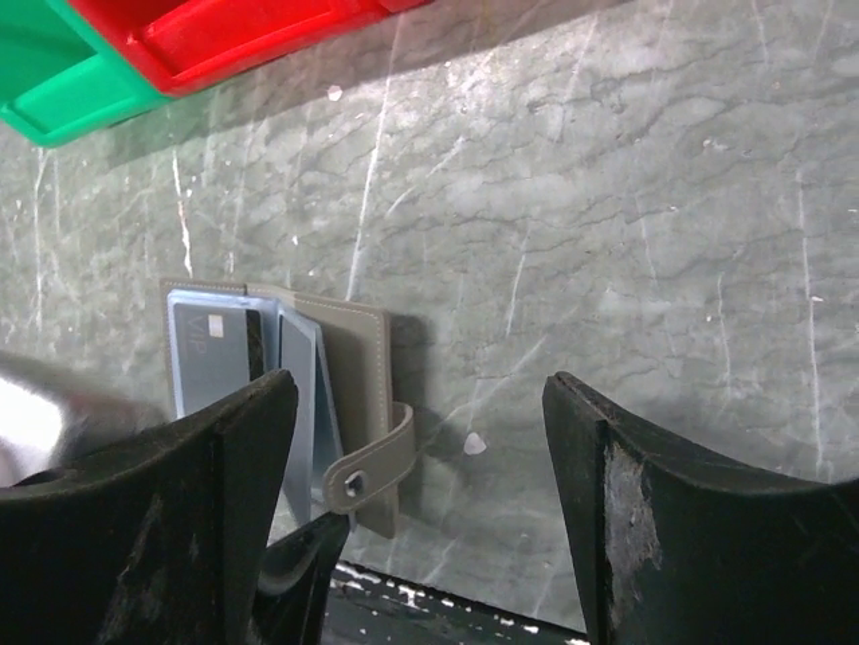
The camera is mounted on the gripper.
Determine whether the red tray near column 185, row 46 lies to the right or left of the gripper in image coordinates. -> left
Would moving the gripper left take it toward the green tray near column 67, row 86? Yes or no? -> yes
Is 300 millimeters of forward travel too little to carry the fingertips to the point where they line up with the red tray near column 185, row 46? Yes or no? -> no
